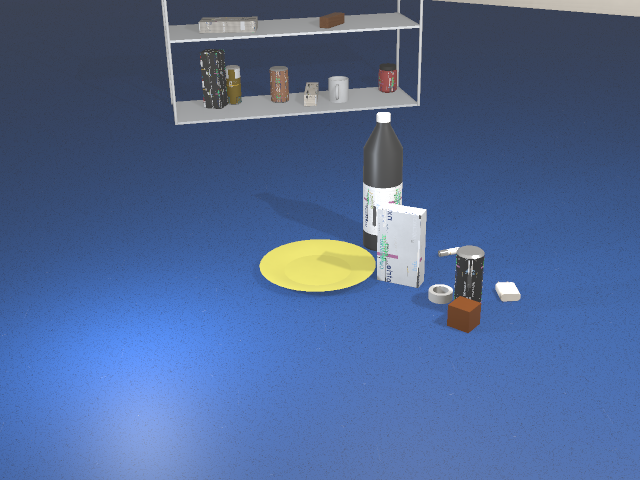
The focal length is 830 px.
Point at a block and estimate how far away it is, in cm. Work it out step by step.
Position in the image: (464, 314)
Edges: (448, 309), (479, 319)
Size in the image = √((479 − 448)² + (319 − 309)²) = 33 px
Physical size ≈ 6.3 cm
Distance from the camera = focal length × physical size / size in the image = 830 × 6.3 / 33 = 158.5 cm
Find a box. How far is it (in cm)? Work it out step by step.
Position in the image: (401, 244)
Edges: (377, 244), (424, 246)
Size in the image = √((424 − 377)² + (246 − 244)²) = 47 px
Physical size ≈ 10.0 cm
Distance from the camera = focal length × physical size / size in the image = 830 × 10.0 / 47 = 176.6 cm
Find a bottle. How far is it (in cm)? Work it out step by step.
Position in the image: (380, 175)
Edges: (363, 181), (401, 181)
Size in the image = 401 − 363 = 38 px
Physical size ≈ 8.4 cm
Distance from the camera = focal length × physical size / size in the image = 830 × 8.4 / 38 = 183.5 cm
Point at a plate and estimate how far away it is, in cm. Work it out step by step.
Position in the image: (317, 265)
Edges: (260, 265), (375, 265)
Size in the image = 375 − 260 = 115 px
Physical size ≈ 25.0 cm
Distance from the camera = focal length × physical size / size in the image = 830 × 25.0 / 115 = 180.4 cm
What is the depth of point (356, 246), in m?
1.885
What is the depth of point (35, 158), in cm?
253.3
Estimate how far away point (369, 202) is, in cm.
186.2
